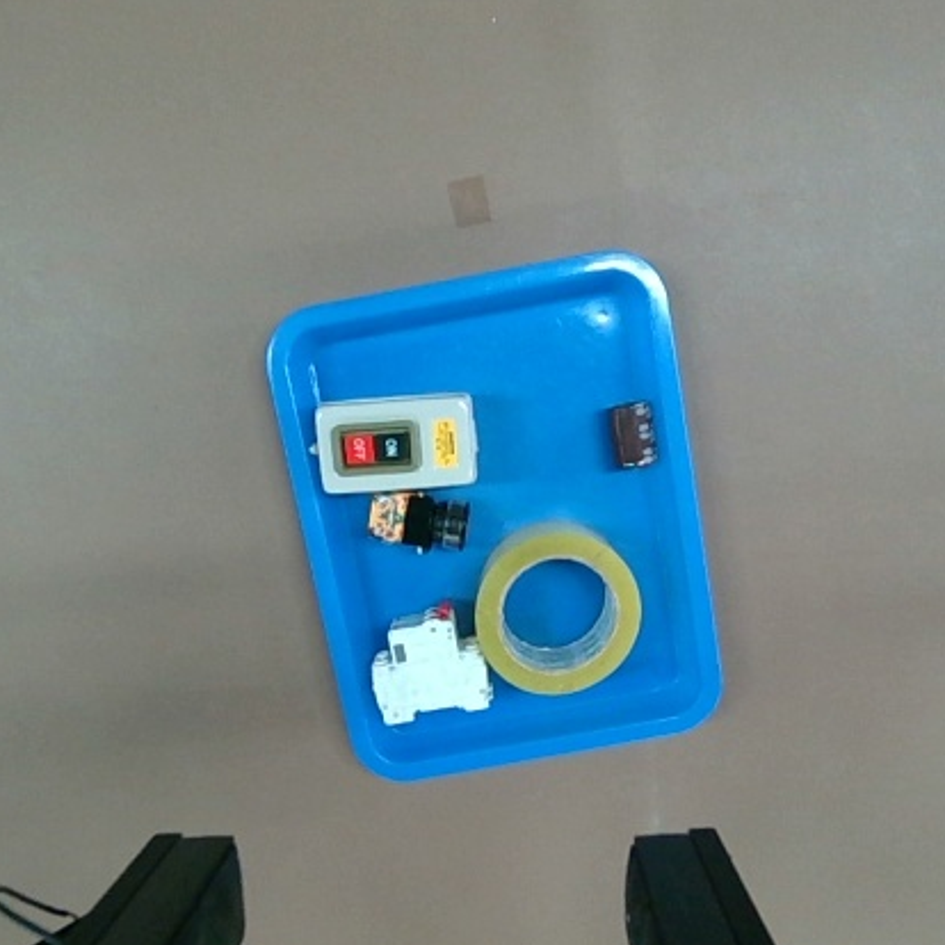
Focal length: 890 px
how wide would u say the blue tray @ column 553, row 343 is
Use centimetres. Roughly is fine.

26

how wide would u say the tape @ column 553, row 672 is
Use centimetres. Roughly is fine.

11

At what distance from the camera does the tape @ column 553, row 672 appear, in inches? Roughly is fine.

24

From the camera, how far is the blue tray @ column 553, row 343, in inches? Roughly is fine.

24

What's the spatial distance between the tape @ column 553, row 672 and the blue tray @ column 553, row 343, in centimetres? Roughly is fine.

22

